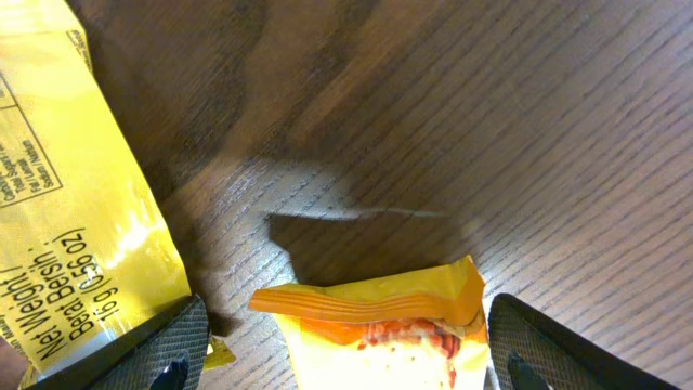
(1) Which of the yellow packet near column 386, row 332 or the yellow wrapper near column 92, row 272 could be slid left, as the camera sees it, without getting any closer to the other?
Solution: the yellow wrapper
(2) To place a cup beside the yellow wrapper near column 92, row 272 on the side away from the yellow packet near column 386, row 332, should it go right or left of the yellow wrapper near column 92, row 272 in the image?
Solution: left
